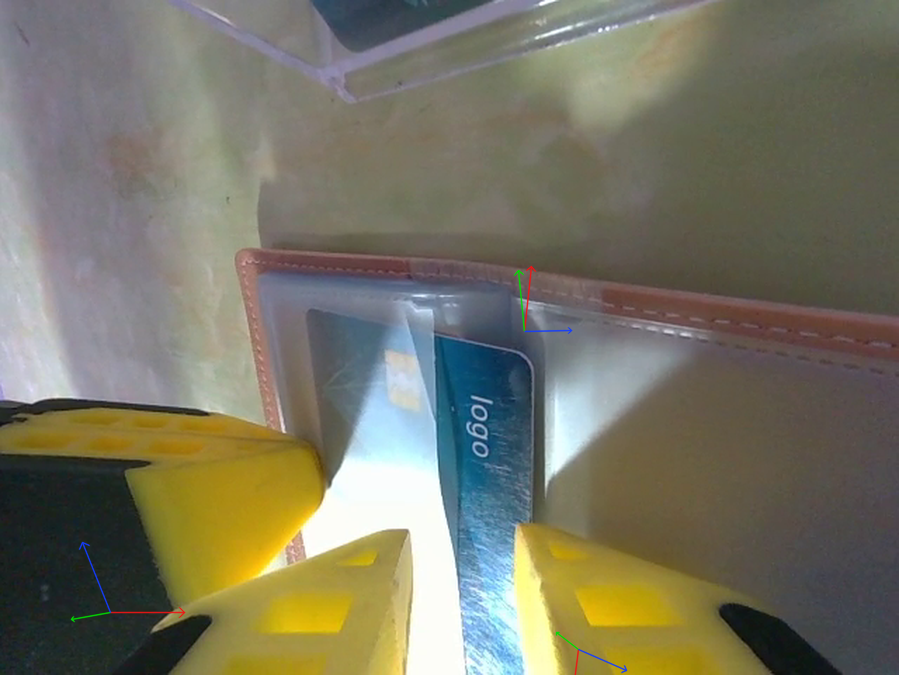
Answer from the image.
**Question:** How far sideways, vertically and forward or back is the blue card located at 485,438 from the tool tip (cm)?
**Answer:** right 0.4 cm, then up 1.3 cm, then forward 1.5 cm

